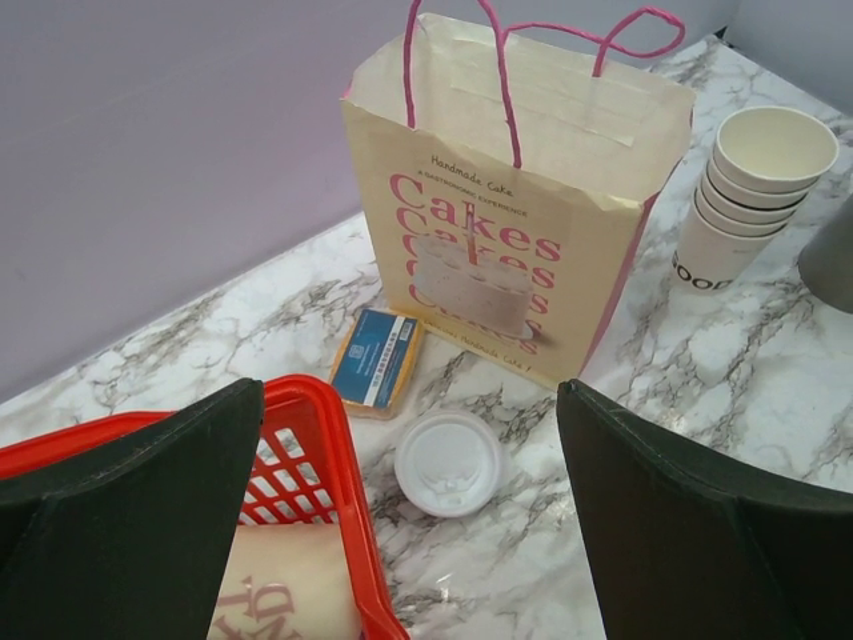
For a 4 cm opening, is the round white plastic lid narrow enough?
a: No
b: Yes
a
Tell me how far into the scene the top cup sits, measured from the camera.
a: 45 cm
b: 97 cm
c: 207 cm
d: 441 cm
a
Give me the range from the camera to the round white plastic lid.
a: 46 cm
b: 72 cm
a
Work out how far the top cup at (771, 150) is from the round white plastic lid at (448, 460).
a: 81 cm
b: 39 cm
b
